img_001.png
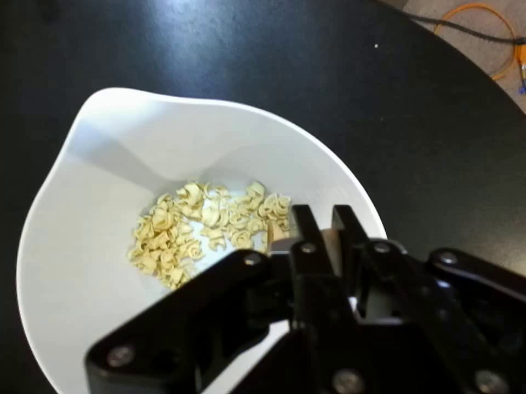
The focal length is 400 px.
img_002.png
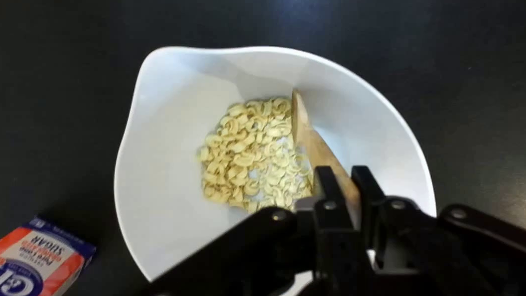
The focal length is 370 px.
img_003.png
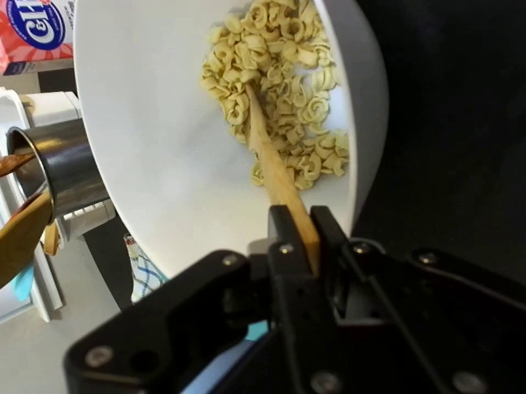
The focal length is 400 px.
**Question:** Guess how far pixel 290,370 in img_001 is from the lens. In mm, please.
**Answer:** 83 mm

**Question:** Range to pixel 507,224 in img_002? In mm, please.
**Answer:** 112 mm

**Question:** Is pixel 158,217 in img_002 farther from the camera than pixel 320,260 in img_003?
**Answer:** Yes

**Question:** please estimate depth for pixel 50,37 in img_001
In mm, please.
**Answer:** 444 mm

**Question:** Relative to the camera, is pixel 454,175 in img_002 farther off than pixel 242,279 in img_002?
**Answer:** Yes

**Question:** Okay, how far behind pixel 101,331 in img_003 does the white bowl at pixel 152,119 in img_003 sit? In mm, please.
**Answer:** 299 mm

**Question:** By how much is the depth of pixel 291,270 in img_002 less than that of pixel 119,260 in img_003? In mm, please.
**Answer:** 693 mm

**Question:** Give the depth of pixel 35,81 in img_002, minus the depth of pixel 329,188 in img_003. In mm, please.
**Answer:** 129 mm

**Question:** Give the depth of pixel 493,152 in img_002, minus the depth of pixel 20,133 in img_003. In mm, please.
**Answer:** -81 mm

